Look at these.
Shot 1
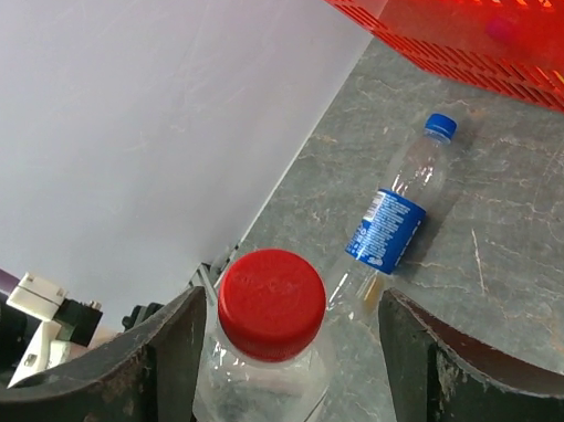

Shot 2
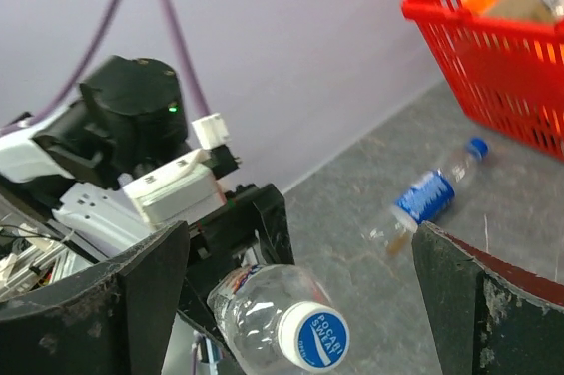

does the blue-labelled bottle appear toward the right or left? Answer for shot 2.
right
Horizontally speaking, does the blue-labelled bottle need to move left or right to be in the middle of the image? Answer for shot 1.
left
